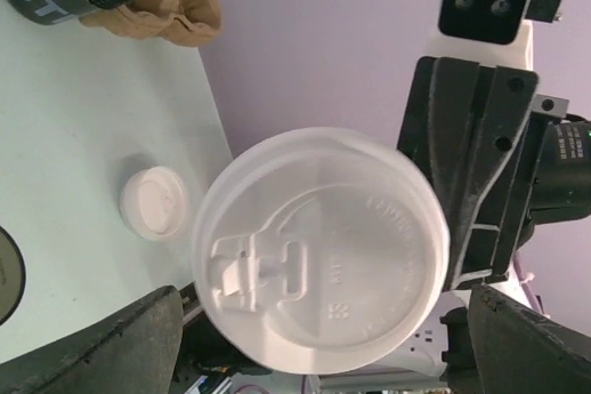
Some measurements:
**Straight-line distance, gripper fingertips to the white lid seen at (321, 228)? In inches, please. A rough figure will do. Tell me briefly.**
Right now, the white lid seen at (321, 228) is 1 inch from the gripper tips.

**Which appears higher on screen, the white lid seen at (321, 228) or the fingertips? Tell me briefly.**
In the photo, the white lid seen at (321, 228) appears higher than the fingertips.

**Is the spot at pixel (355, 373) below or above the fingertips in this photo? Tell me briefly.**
In the photo, the spot at pixel (355, 373) is below the fingertips.

